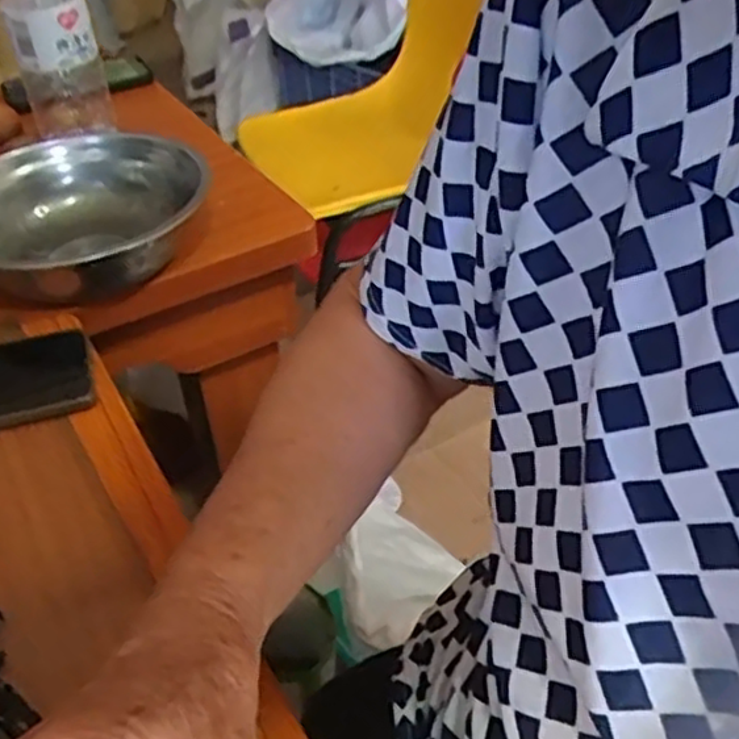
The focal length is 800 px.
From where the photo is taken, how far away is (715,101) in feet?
0.672

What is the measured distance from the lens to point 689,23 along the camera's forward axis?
21.1 centimetres

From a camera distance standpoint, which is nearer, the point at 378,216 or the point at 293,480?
the point at 293,480

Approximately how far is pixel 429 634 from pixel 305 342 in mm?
183

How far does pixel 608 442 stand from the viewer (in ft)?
0.808

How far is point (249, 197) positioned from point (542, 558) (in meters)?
0.491

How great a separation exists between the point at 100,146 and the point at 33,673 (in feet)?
1.460

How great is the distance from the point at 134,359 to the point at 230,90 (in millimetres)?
1764

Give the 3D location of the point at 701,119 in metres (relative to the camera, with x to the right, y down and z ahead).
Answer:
(0.084, -0.063, 0.209)

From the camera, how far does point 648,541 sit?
0.243 m

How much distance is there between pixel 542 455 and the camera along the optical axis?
29.7 centimetres

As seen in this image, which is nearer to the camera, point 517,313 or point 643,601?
point 643,601

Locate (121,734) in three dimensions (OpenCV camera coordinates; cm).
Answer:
(-6.2, 9.2, 19.4)

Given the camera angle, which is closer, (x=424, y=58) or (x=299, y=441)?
(x=299, y=441)

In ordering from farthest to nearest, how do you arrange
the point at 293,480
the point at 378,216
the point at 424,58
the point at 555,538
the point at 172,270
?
the point at 424,58 > the point at 378,216 > the point at 172,270 > the point at 293,480 > the point at 555,538

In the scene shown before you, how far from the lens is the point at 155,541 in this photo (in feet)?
1.350

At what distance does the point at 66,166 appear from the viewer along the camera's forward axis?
658 millimetres

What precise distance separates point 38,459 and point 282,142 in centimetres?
89.0

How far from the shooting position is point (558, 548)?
278 millimetres

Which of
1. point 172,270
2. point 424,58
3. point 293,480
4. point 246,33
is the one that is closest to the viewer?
point 293,480

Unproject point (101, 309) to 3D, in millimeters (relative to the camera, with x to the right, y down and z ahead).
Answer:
(-196, -44, 575)

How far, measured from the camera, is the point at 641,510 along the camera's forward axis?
24.3cm
